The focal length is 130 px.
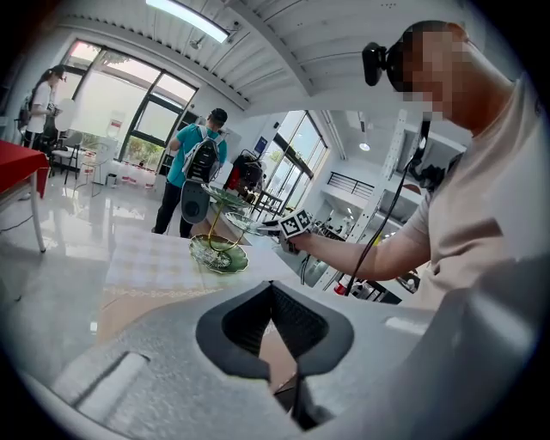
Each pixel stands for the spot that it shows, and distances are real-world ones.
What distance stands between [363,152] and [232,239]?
670.7 cm

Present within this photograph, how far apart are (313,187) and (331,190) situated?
1012 millimetres

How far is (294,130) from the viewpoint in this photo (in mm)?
4167

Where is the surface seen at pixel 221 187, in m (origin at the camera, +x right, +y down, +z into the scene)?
(-1.180, -0.710, 2.878)

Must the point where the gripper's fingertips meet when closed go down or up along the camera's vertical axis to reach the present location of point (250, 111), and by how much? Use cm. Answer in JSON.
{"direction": "up", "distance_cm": 262.5}

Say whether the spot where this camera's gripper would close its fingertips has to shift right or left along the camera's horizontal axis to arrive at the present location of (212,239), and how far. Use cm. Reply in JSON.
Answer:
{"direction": "left", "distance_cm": 28.5}

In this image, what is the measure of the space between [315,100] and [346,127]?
13.561 ft

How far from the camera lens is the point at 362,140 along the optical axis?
446.4 centimetres

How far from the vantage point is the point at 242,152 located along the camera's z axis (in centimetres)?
313.1

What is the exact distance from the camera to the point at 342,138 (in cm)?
484.1

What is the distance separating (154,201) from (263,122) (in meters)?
3.315

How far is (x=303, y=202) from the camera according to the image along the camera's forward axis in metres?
5.902

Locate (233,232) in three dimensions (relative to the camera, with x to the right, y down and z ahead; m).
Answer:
(-0.681, 0.252, 2.231)

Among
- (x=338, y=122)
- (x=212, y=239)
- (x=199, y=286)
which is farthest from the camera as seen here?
(x=338, y=122)

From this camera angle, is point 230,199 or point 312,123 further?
point 312,123

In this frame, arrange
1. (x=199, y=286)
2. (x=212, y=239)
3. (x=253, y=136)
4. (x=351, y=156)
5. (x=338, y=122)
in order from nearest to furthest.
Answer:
(x=199, y=286) < (x=212, y=239) < (x=253, y=136) < (x=338, y=122) < (x=351, y=156)

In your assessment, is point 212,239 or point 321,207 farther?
point 321,207

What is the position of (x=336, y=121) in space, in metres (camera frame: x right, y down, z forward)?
(2.546, -3.824, 4.136)

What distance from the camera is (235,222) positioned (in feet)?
1.639

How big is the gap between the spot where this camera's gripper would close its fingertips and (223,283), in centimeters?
39.0

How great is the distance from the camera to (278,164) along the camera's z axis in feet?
14.648

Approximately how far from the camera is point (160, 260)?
1.101ft

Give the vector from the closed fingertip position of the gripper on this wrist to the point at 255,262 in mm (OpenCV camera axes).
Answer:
(-91, 173, 529)

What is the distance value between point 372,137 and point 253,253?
6226 millimetres

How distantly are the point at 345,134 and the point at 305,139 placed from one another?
197.9cm

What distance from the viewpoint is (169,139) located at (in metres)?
2.222

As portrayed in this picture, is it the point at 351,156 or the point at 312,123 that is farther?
the point at 351,156
